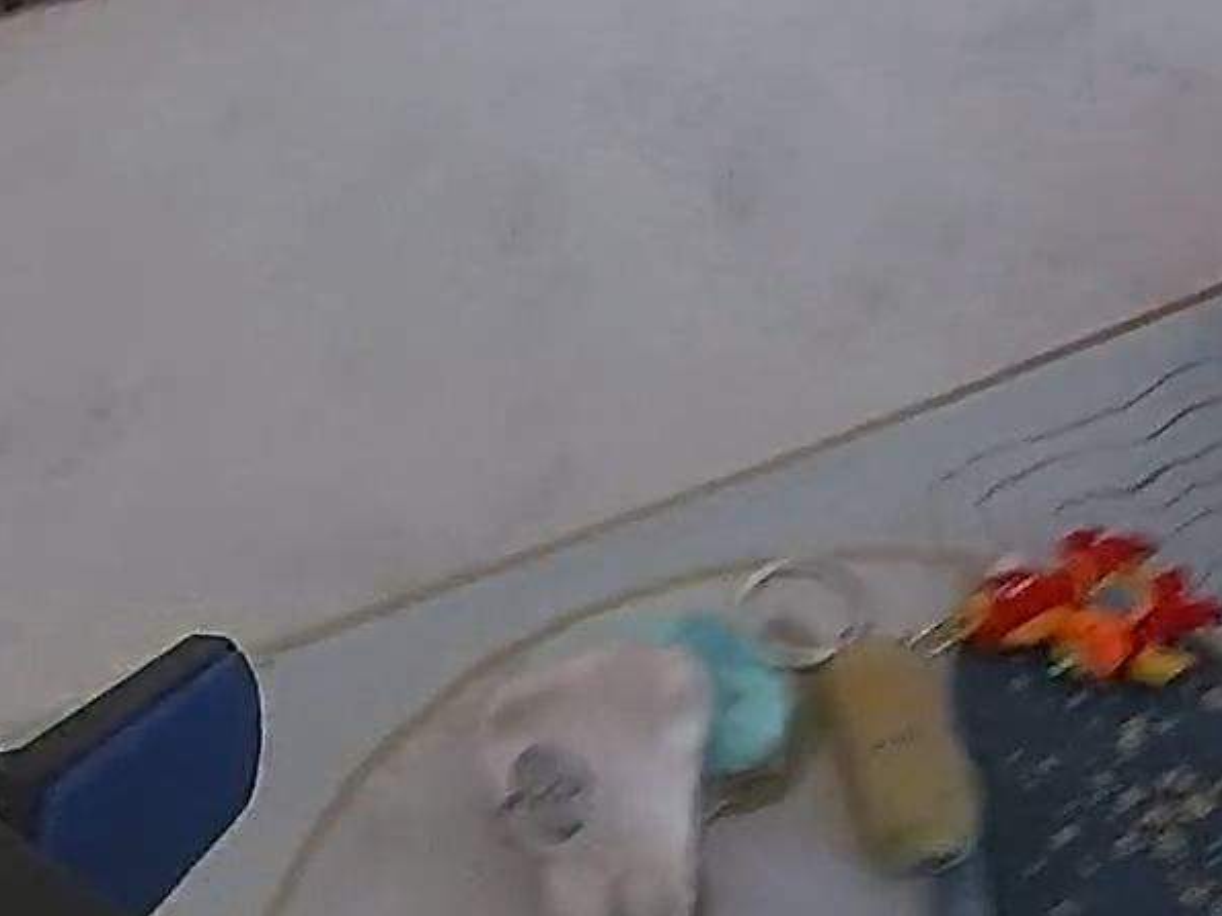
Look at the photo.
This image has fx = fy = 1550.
Prompt: As the camera sees it, on which side, left or right, is the red-orange toy free to be touched without a sideways swipe also catching the white shell-like keychain?
A. right B. left
Response: A

Prompt: If the image were flipped left-to-right, on which side of the red-orange toy would the white shell-like keychain be, left or right?
A. right B. left
Response: A

